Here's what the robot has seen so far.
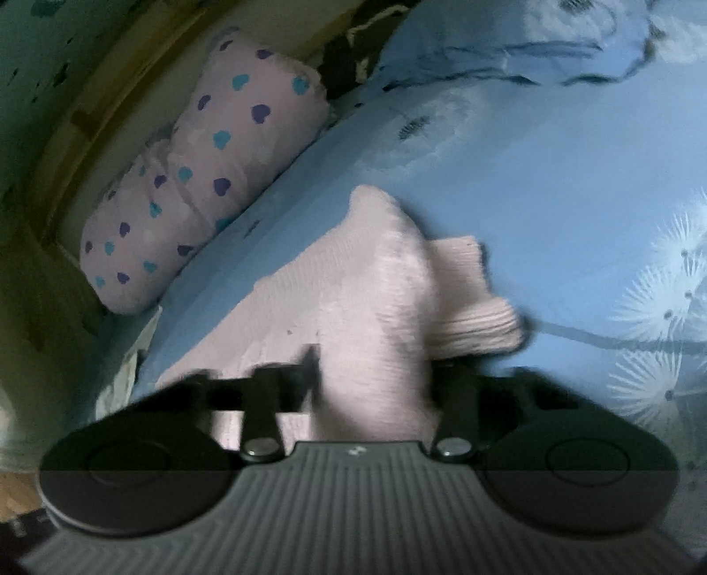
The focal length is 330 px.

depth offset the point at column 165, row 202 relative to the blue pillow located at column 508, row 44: 0.429 m
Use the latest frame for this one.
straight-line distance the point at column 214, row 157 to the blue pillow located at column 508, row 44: 0.638 m
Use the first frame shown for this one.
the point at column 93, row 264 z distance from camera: 0.749 m
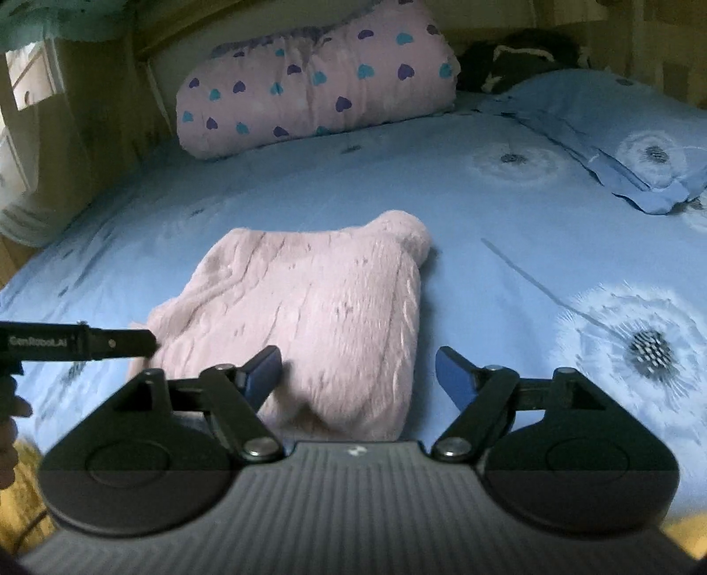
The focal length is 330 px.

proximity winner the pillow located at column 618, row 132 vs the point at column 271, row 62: the pillow located at column 618, row 132
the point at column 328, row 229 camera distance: 0.425 m
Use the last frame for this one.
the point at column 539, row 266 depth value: 0.272 m
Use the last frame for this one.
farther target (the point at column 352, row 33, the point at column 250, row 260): the point at column 352, row 33
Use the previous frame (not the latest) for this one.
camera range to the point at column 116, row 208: 0.728 m
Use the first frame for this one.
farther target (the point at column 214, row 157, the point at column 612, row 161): the point at column 214, row 157
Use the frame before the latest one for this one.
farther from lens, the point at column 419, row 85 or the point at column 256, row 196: the point at column 256, row 196
